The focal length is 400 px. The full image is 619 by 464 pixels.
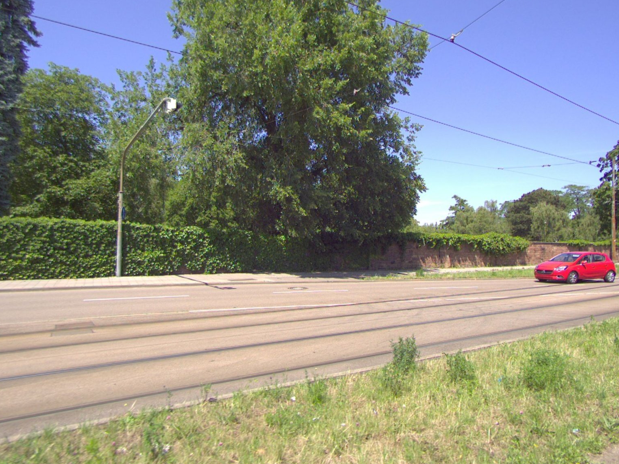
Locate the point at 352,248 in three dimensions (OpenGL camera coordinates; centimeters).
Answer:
(272, -98, -2544)

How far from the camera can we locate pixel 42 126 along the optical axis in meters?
26.0

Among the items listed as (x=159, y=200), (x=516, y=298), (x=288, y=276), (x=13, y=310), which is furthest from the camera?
(x=159, y=200)

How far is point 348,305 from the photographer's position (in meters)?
10.3

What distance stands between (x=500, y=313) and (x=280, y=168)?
558 inches

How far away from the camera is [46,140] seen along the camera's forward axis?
890 inches

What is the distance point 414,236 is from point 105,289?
69.4 ft

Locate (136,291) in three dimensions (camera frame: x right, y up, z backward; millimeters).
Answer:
(-5346, -1782, -12123)

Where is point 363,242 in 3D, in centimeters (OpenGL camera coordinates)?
(344, -63, -2563)

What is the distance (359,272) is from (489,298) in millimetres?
9484

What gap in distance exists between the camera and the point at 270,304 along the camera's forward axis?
33.9 ft

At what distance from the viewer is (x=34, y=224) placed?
15.9 metres

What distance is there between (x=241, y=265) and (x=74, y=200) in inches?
449

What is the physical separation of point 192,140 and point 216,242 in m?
4.99

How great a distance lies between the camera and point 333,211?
23.1 meters

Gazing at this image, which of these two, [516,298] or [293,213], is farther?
[293,213]

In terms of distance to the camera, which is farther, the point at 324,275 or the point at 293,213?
the point at 293,213

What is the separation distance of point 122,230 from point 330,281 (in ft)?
31.7

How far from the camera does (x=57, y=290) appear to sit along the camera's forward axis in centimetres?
1217

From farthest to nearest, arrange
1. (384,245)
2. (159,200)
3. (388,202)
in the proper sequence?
(159,200), (384,245), (388,202)

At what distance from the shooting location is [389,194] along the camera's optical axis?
28.2 meters

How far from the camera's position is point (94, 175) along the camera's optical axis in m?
22.1

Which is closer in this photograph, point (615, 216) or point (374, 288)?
point (374, 288)
